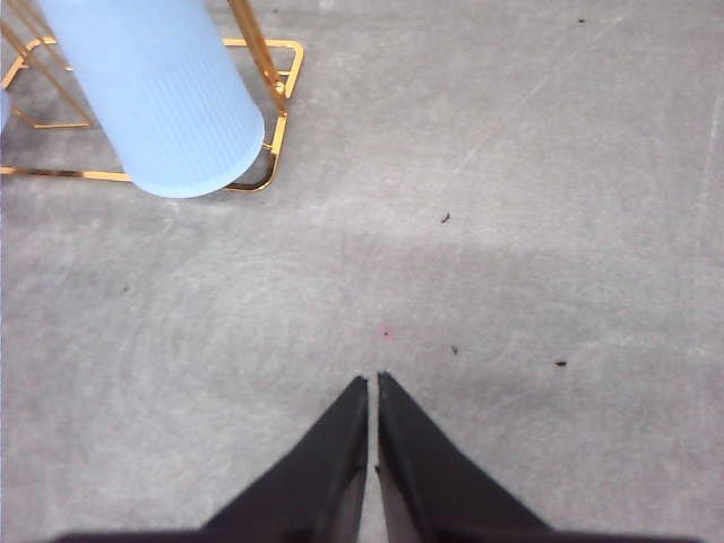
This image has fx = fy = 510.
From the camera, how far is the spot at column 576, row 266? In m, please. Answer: Around 0.280 m.
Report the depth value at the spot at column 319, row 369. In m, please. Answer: It's roughly 0.272 m from the lens.
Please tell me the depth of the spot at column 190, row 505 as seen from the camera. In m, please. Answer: Close to 0.250 m.
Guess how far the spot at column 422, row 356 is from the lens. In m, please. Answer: It's about 0.269 m away.
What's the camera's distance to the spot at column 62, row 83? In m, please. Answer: Approximately 0.388 m.
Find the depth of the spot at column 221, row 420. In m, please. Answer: The camera is 0.266 m from the spot at column 221, row 420.
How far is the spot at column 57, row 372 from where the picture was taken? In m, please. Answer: About 0.288 m from the camera.
